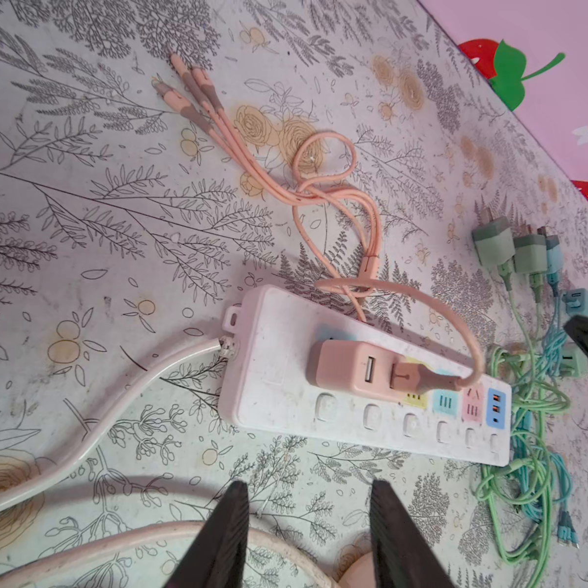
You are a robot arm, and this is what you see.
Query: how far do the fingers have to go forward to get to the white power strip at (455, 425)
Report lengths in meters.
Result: 0.15 m.
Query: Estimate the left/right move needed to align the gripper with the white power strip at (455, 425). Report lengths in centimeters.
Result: Right: 13 cm.
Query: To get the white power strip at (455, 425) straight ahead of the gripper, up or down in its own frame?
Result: Down.
